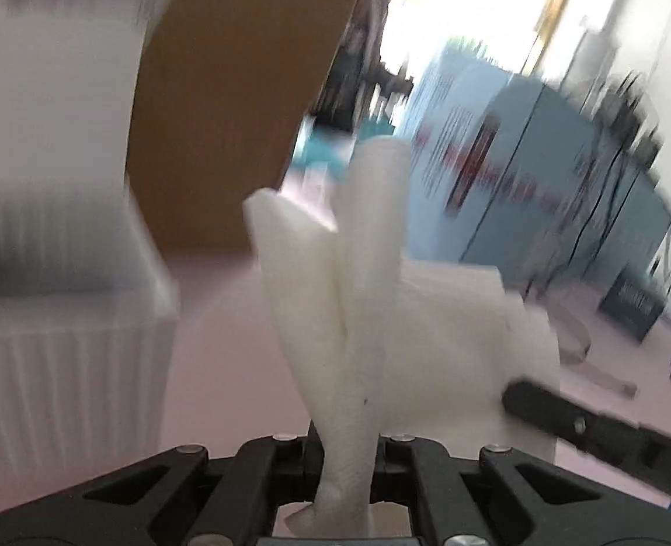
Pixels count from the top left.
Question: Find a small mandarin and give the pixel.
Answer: I can't tell, because I don't see any small mandarin.

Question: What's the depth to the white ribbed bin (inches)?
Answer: Around 4.8 inches.

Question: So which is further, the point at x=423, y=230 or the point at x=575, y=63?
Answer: The point at x=575, y=63.

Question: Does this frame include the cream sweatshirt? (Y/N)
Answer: N.

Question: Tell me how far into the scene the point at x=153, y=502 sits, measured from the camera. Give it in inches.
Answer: Around 2.6 inches.

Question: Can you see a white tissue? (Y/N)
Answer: Y.

